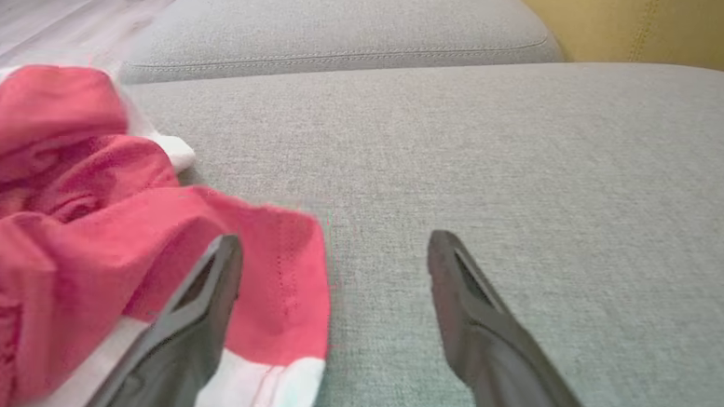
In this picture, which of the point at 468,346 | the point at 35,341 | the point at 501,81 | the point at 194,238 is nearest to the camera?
the point at 468,346

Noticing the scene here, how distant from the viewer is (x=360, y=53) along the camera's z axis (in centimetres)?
52.1

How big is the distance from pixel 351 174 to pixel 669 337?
0.472ft

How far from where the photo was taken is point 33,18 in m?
2.019

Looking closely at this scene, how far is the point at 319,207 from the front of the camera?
0.210 m

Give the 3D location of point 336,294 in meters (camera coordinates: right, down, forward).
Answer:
(-0.010, 0.034, 0.171)

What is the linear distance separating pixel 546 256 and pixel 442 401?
0.260 feet

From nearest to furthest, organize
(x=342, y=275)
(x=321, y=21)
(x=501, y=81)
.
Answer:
(x=342, y=275) < (x=501, y=81) < (x=321, y=21)

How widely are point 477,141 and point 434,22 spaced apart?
336 mm

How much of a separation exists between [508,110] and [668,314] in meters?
0.163

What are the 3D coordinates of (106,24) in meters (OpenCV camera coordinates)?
(-1.080, -0.760, 1.866)

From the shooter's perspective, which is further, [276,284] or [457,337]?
[276,284]

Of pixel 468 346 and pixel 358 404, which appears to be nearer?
pixel 468 346

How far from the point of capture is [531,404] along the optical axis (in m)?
0.066

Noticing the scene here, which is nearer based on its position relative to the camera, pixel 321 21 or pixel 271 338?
pixel 271 338

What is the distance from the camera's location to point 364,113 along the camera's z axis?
292 mm

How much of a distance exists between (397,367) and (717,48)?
1.715 feet

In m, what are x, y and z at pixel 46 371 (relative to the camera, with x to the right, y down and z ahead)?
(-0.095, 0.050, 0.129)

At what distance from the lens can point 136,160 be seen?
19.1 centimetres

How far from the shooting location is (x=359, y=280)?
0.177 meters

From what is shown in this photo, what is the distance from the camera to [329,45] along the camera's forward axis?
20.61 inches

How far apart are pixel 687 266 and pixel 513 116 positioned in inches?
5.26

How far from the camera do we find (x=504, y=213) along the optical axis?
0.688 feet
